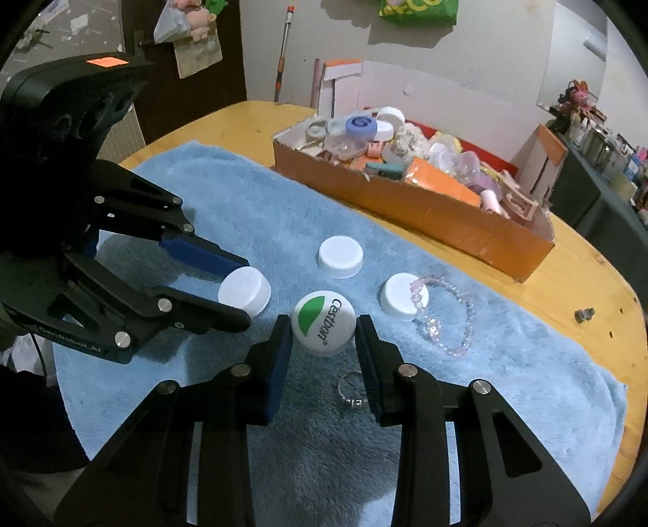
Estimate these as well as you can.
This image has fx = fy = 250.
the spot at [126, 297] depth (centimeters) = 8
the spot at [410, 253]–the spot at [506, 169] distance (centimeters) = 25
which nearer the spot at [425, 168] vs the spot at [259, 71] = spot at [425, 168]
est. distance the spot at [440, 212] to the spot at [432, 343] (centimeters) = 10
measured depth of the spot at [440, 212] (centimeters) = 18
depth at the spot at [506, 169] (centimeters) = 28
the spot at [410, 253] camera depth (centimeters) = 19
measured distance the spot at [126, 297] to the spot at [425, 168] (centimeters) = 21
